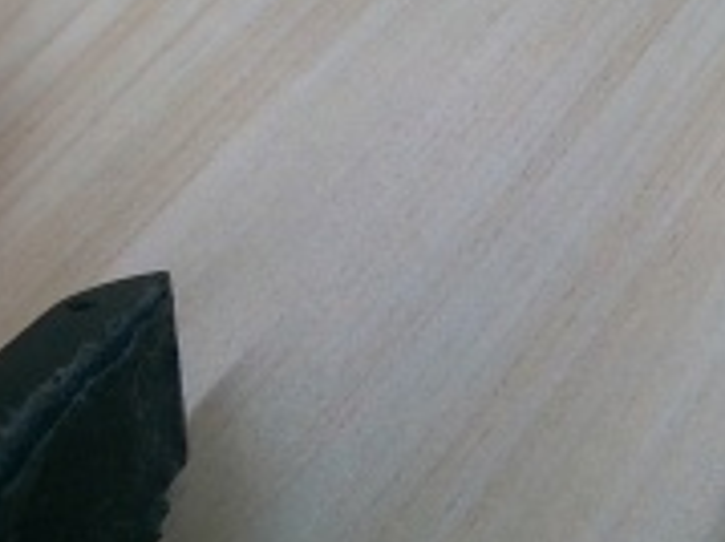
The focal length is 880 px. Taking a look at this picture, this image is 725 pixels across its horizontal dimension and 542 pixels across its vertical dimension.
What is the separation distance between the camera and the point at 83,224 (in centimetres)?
12.5

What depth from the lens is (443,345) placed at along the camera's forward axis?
0.366 feet

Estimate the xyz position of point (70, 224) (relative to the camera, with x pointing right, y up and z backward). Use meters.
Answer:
(-0.039, 0.006, -0.125)

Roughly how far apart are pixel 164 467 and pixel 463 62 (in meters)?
0.073

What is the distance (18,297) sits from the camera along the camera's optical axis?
4.74 inches

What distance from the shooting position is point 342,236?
12.0cm

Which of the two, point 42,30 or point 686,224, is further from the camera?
point 42,30

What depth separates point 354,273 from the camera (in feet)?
0.386

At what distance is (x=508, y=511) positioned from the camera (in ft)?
0.333

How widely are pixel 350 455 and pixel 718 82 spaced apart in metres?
0.077

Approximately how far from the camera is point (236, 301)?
117 mm

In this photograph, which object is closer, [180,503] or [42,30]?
[180,503]

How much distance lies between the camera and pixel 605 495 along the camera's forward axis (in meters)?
0.101

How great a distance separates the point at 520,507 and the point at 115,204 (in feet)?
0.224

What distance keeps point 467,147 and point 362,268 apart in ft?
0.078

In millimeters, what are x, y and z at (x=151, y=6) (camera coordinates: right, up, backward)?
(-32, 42, -142)

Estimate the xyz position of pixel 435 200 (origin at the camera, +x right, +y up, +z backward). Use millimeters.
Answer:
(10, 10, -121)

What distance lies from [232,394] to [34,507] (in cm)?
4.6

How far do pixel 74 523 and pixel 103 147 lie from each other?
0.070 m

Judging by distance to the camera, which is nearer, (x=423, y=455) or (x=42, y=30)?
(x=423, y=455)

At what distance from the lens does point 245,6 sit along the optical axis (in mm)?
140
